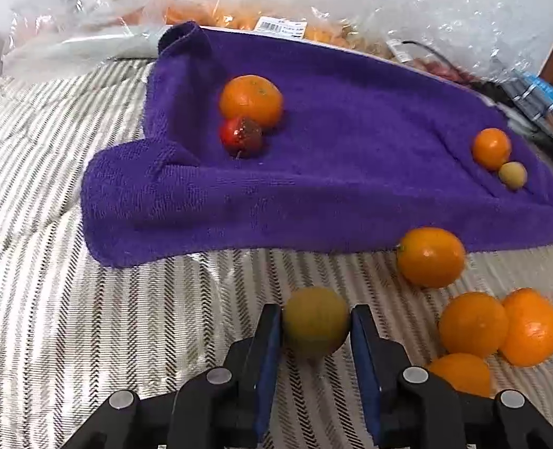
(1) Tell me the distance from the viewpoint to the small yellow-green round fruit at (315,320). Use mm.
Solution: 105
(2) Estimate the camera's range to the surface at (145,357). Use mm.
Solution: 110
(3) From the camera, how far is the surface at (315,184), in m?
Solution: 0.136
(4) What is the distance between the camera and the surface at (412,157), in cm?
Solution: 23.3
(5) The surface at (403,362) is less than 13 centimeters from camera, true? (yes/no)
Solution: yes
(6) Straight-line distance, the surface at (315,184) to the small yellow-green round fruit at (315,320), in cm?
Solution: 5.8
